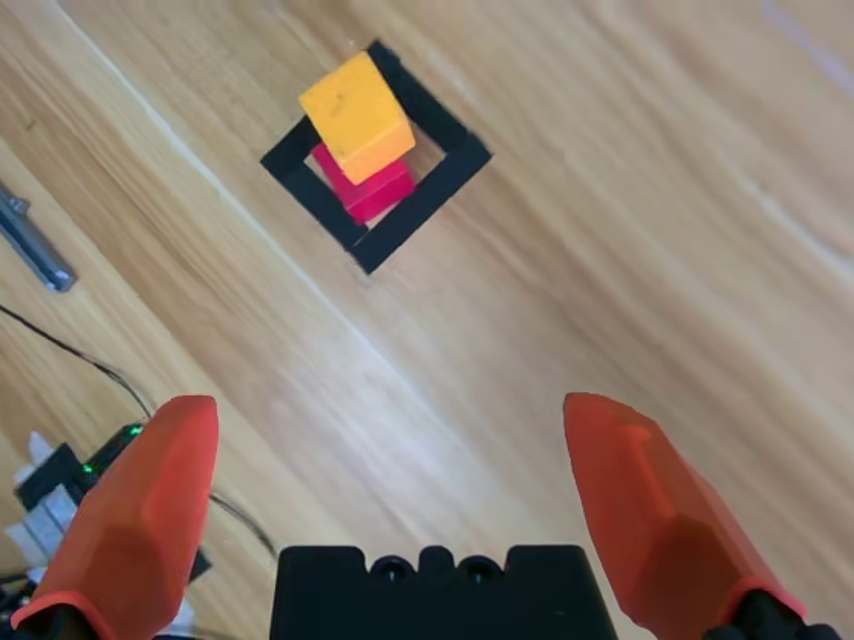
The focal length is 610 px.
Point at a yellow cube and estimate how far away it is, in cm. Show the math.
Location: (356, 114)
Edges: (330, 74), (387, 163)
Span in pixels = √((387 − 330)² + (163 − 74)²) = 106 px
Physical span ≈ 5.0 cm
Depth = focal length × physical span ÷ span in pixels = 610 × 5.0 ÷ 106 = 28.8 cm
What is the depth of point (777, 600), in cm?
8.8
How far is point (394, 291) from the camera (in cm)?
36.9
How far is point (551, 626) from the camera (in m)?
0.072
